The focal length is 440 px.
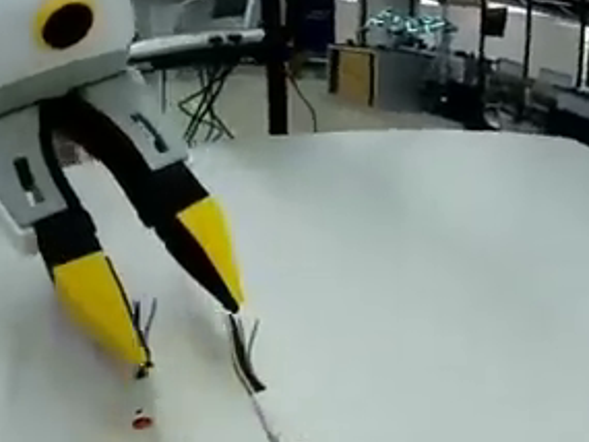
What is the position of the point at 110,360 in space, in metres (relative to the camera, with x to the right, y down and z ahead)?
(-0.096, 0.072, 0.205)

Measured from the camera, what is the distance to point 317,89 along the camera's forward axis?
5.175 m

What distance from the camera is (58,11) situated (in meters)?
0.138

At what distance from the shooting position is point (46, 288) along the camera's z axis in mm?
266

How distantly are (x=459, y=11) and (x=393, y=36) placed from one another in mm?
989

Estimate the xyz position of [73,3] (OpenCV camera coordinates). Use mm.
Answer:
(-80, -91, 140)

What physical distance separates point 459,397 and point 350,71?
4972 millimetres

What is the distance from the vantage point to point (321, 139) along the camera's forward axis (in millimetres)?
630

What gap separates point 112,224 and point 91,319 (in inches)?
9.09

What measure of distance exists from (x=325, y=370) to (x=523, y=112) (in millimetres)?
4760

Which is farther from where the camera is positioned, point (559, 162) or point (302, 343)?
point (559, 162)

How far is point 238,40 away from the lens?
53.7 centimetres

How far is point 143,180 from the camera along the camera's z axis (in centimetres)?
18.3

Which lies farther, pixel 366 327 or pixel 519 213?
pixel 519 213

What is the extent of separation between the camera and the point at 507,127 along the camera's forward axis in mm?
4116

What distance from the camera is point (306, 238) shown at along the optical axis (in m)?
0.339

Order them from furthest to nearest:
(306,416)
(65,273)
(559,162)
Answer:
1. (559,162)
2. (306,416)
3. (65,273)

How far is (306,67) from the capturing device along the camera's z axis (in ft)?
17.634

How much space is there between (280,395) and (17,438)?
0.419 feet

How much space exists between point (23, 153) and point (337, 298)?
195mm

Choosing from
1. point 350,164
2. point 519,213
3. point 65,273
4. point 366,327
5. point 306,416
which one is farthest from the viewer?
point 350,164

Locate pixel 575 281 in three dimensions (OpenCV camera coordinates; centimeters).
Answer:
(23.4, 3.6, 30.2)

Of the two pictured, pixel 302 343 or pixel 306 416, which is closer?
pixel 306 416
